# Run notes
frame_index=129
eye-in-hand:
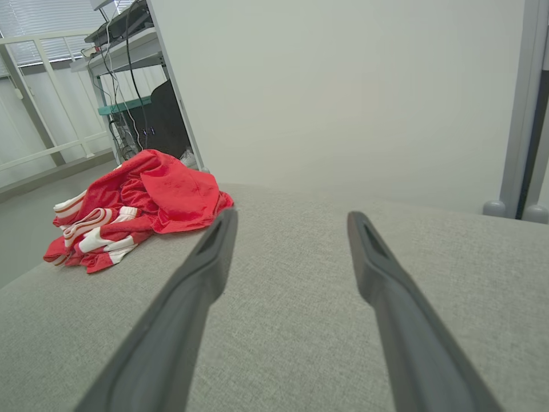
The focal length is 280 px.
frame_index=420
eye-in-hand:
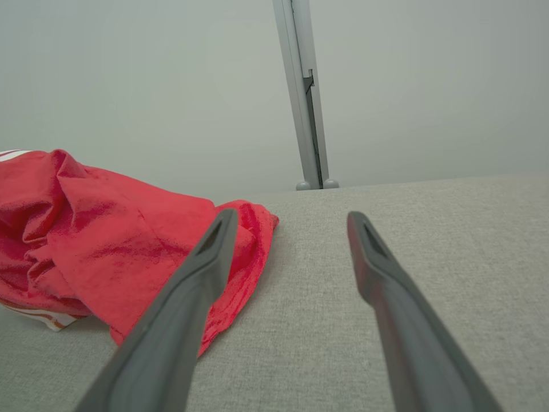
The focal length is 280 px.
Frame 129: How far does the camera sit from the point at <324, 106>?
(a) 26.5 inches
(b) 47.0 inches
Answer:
a
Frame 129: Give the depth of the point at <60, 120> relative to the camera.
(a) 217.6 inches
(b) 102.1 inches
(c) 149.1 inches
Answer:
b
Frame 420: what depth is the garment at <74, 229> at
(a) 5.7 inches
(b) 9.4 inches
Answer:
b
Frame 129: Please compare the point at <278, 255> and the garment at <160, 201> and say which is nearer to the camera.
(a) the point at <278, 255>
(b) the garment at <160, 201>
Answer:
a
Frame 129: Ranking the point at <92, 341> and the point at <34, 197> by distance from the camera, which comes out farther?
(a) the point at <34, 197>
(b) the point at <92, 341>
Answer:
a
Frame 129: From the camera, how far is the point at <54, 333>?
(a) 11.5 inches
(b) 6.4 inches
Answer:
a
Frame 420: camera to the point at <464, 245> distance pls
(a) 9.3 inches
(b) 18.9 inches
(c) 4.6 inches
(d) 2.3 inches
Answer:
a
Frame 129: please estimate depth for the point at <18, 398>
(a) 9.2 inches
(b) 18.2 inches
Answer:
a
